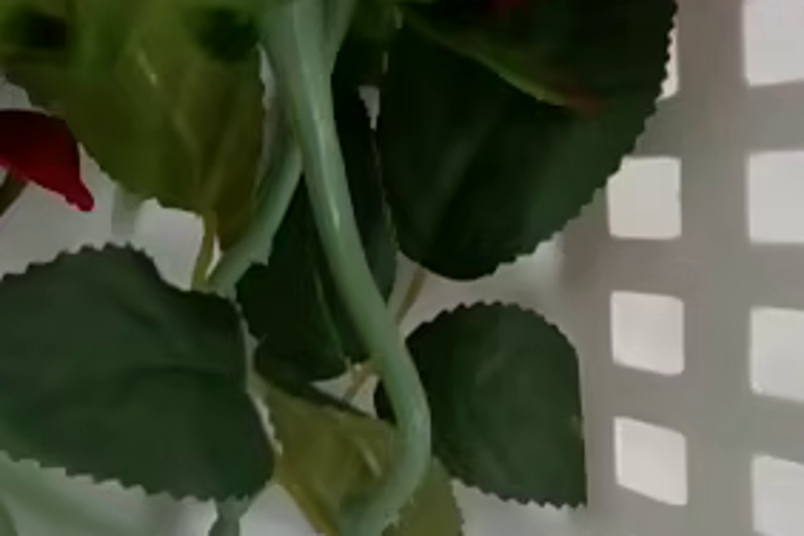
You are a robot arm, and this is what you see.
Compared to 0.07 m, is the big leaf @ (463, 166) wider? Reply YES or NO.
Answer:
NO.
For this image, determine the depth of the big leaf @ (463, 166).
Answer:
~0.194 m.
How long do you think the big leaf @ (463, 166) is?
Answer:
~0.053 m.
